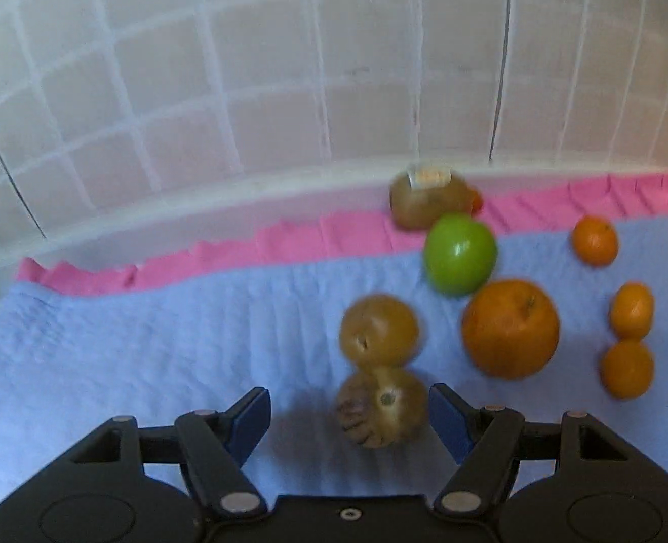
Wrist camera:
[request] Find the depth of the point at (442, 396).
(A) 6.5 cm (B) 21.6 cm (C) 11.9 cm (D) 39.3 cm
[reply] C
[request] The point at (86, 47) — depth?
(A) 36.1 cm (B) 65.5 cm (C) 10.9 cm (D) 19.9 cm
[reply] D
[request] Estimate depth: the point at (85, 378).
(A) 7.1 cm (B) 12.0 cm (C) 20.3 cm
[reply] C
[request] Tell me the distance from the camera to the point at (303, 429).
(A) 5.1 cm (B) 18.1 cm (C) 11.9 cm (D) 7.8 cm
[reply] B
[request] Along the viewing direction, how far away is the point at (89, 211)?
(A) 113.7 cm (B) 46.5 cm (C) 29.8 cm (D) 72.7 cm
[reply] C
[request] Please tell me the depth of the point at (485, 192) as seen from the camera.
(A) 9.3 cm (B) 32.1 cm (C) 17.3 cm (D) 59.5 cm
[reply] B
